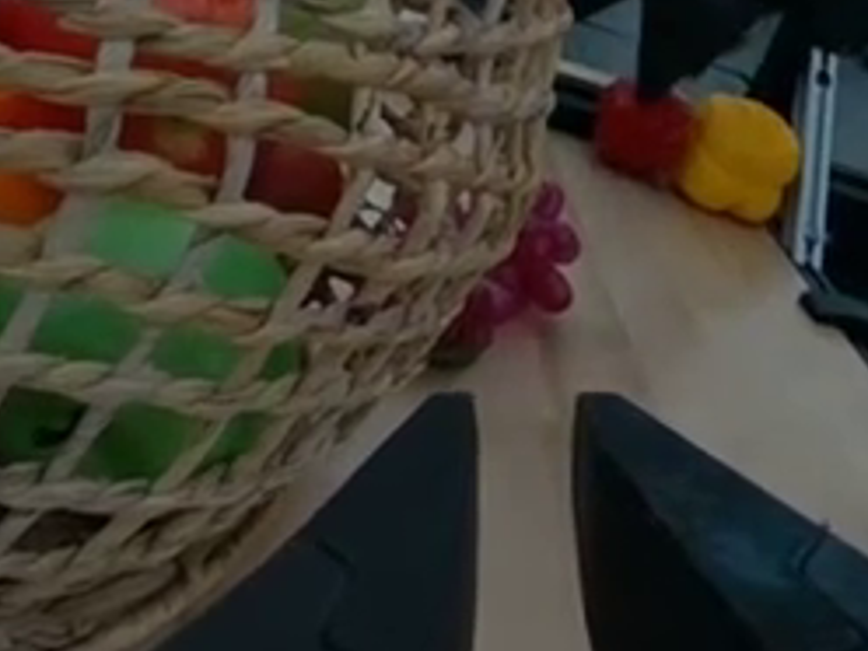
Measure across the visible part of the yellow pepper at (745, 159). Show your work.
Real size ≈ 6.7 cm
Endpoints: (695, 144), (795, 174)
Size in pixels = √((795 - 695)² + (174 - 144)²) = 104 px
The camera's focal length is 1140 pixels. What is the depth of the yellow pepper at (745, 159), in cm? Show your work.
Depth = focal length × real size / size in pixels = 1140 × 6.7 / 104 = 73.4 cm
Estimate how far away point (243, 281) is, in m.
0.23
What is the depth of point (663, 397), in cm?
46.8
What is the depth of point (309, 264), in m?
0.23
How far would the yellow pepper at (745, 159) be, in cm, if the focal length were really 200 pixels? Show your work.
Depth = focal length × real size / size in pixels = 200 × 6.7 / 104 = 12.9 cm
